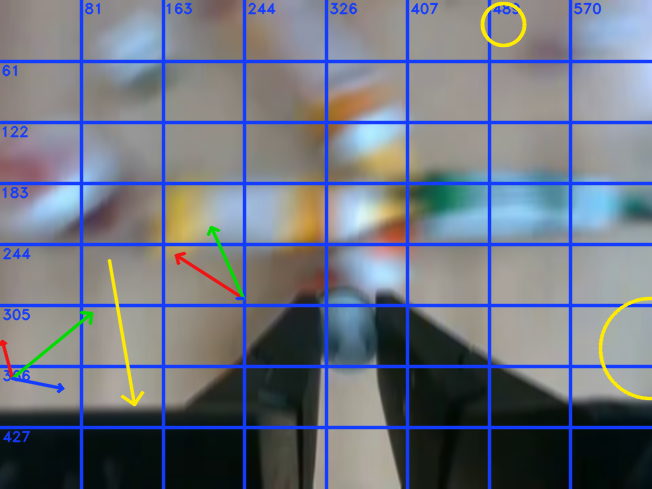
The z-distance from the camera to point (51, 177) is 12.8 cm.
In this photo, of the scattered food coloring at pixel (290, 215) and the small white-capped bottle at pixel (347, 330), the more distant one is the scattered food coloring.
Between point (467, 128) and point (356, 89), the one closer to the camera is point (356, 89).
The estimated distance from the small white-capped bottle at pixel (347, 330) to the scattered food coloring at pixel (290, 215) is 10.4 cm.
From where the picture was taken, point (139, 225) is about 21.6 cm away.
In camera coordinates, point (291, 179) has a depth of 22.9 cm.
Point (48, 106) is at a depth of 21.5 cm.
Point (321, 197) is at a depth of 19.8 cm.
